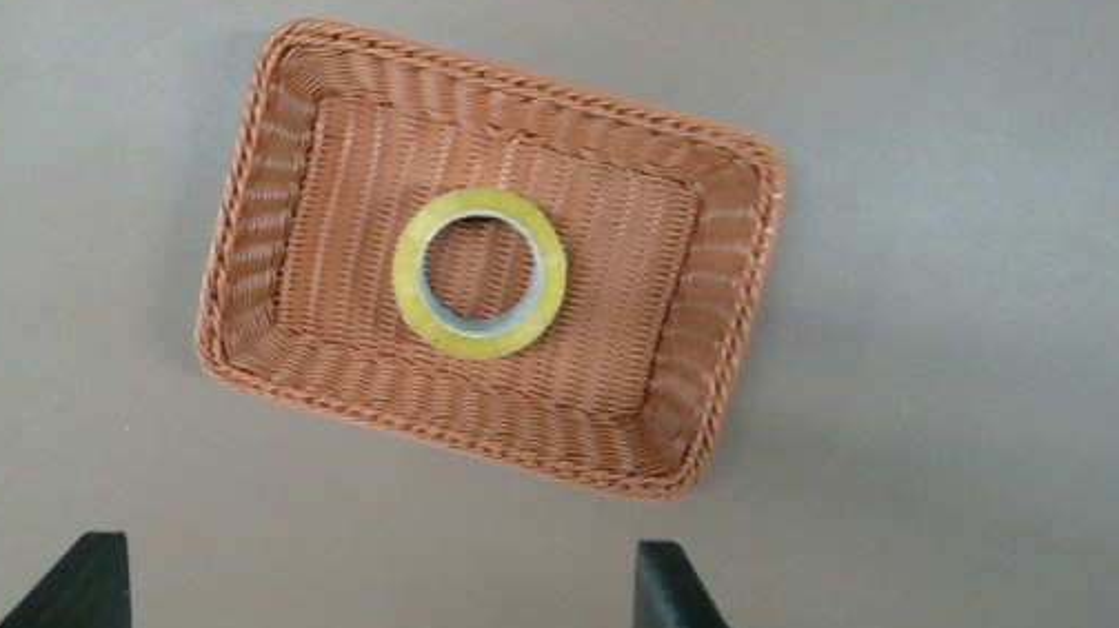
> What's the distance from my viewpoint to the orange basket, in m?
0.606 m.
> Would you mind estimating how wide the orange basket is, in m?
0.245 m.
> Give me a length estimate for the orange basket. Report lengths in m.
0.345 m.
